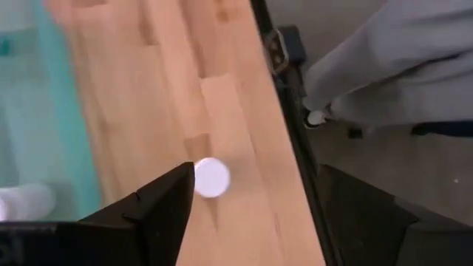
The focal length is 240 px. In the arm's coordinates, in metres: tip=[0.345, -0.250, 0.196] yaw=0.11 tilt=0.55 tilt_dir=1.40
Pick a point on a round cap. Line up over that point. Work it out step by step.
Round cap: pixel (216, 188)
Going straight down, the gripper lands at: (224, 177)
Error right in the image: about -0.008 m
Error up in the image: about -0.011 m
Image right, in the arm's axes = (cos(yaw), sin(yaw)) = (cos(0.11), sin(0.11)) = (0.994, 0.110)
Image up, in the arm's axes = (-sin(yaw), cos(yaw)) = (-0.110, 0.994)
Move = error right * image right + error up * image up = -0.008 * (0.994, 0.110) + (-0.011) * (-0.110, 0.994) = (-0.007, -0.012) m
Target = tip + move = (0.345, -0.250) + (-0.007, -0.012) = (0.338, -0.262) m
Distance to move = sqrt((-0.007)^2 + (-0.012)^2) = 0.014 m
Lined up before moving (within 0.02 m)? 0.014 < 0.02, so yes
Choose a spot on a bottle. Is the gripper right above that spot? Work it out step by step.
Bottle: pixel (26, 199)
Going straight down, the gripper lands at: (224, 177)
Error right in the image: about -0.184 m
Error up in the image: about -0.020 m
Image right, in the arm's axes = (cos(yaw), sin(yaw)) = (cos(0.11), sin(0.11)) = (0.994, 0.110)
Image up, in the arm's axes = (-sin(yaw), cos(yaw)) = (-0.110, 0.994)
Move = error right * image right + error up * image up = -0.184 * (0.994, 0.110) + (-0.020) * (-0.110, 0.994) = (-0.181, -0.040) m
Target = tip + move = (0.345, -0.250) + (-0.181, -0.040) = (0.164, -0.290) m
Distance to move = sqrt((-0.181)^2 + (-0.040)^2) = 0.185 m
Lined up (within 0.02 m)? 0.185 >= 0.02, so no
